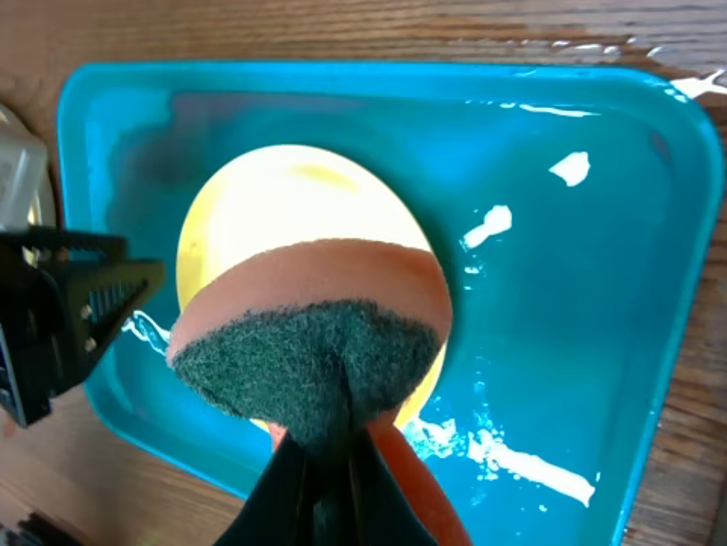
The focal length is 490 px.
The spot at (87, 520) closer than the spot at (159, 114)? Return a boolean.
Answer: False
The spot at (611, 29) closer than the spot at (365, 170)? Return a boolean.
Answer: True
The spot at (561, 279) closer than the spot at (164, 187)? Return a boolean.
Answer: True
